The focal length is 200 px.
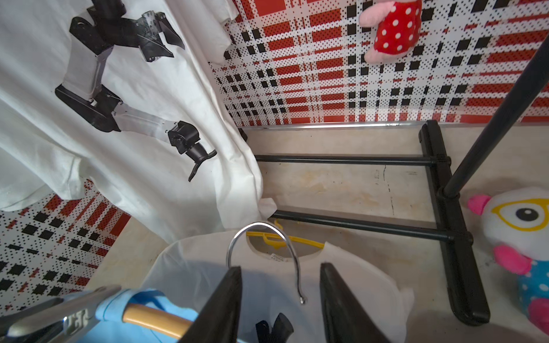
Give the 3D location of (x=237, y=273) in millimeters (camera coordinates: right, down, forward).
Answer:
(-17, 43, 91)

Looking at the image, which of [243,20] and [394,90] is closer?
[243,20]

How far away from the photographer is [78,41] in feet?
0.882

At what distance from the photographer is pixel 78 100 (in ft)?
0.901

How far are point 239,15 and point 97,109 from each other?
36.4 centimetres

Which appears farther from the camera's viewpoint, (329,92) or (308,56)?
(329,92)

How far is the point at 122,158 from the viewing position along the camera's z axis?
330 mm

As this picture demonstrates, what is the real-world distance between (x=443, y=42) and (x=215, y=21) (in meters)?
0.479

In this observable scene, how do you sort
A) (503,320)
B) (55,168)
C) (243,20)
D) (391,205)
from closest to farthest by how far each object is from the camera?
(55,168)
(503,320)
(391,205)
(243,20)

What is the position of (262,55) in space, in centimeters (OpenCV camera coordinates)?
(-3.4, -29.8, 54.1)

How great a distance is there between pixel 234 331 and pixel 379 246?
1.295 ft

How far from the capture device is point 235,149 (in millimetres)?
461

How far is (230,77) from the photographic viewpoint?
24.80 inches

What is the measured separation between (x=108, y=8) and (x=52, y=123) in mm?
169

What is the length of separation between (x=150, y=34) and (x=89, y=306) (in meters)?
0.357

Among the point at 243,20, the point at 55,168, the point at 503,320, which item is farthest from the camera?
the point at 243,20

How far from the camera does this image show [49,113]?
0.833 feet

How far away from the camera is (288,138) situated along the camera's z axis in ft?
2.127

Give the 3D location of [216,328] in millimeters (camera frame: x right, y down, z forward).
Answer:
(-18, 46, 63)

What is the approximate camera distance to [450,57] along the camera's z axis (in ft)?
1.387

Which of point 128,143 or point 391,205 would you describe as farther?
point 391,205

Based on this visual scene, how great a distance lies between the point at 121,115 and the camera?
323 mm

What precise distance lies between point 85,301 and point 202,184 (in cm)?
33.3
